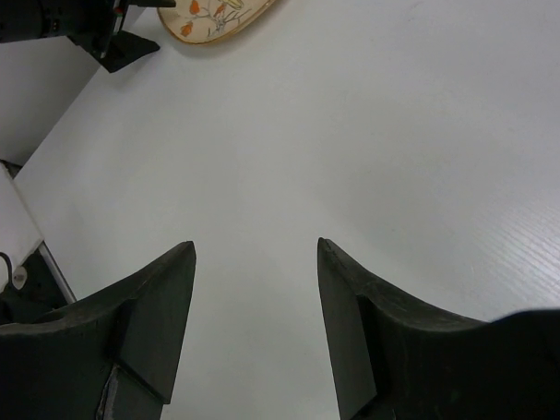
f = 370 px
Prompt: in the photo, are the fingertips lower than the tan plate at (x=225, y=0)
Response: Yes.

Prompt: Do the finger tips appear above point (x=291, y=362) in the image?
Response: Yes.

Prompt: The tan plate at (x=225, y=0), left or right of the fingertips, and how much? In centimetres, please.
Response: Something like 4.6 centimetres to the left.

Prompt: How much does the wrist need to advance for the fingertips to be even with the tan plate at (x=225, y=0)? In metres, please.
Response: Still 0.395 metres.

